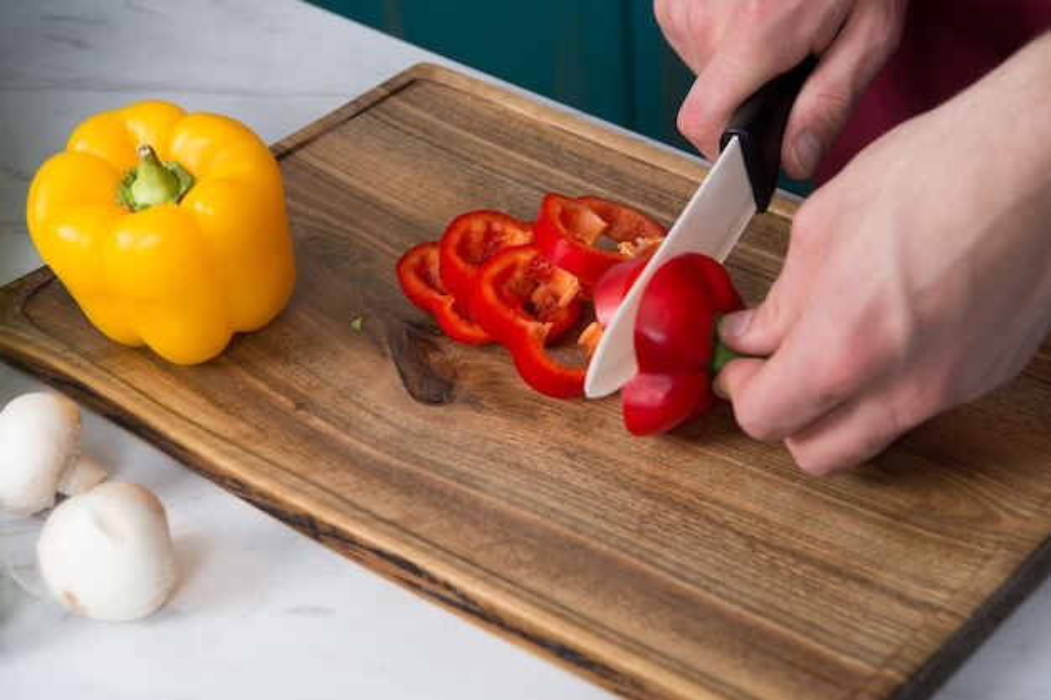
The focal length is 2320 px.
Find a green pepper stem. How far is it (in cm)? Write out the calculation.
Position in the image: (153, 182)
Endpoints: (118, 190), (188, 173)
Span in pixels = sqrt((188 - 118)^2 + (190 - 173)^2) = 72 px
Physical span ≈ 2.7 cm
Distance from the camera = focal length * physical span / span in pixels = 2320 * 2.7 / 72 = 87.0 cm
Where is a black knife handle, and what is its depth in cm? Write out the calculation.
Position in the image: (766, 128)
Endpoints: (756, 210), (810, 56)
Span in pixels = sqrt((810 - 756)^2 + (210 - 56)^2) = 163 px
Physical span ≈ 5.9 cm
Distance from the camera = focal length * physical span / span in pixels = 2320 * 5.9 / 163 = 84.0 cm
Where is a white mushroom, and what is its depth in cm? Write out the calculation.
Position in the image: (108, 553)
Endpoints: (61, 502), (158, 606)
Span in pixels = sqrt((158 - 61)^2 + (606 - 502)^2) = 142 px
Physical span ≈ 4.8 cm
Distance from the camera = focal length * physical span / span in pixels = 2320 * 4.8 / 142 = 78.4 cm
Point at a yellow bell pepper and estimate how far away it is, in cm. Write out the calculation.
Position in the image: (167, 229)
Endpoints: (62, 151), (277, 313)
Span in pixels = sqrt((277 - 62)^2 + (313 - 151)^2) = 269 px
Physical span ≈ 10.1 cm
Distance from the camera = focal length * physical span / span in pixels = 2320 * 10.1 / 269 = 87.1 cm
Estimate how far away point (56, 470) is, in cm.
82.0
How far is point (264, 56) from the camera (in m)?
1.105
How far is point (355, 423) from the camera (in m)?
0.862
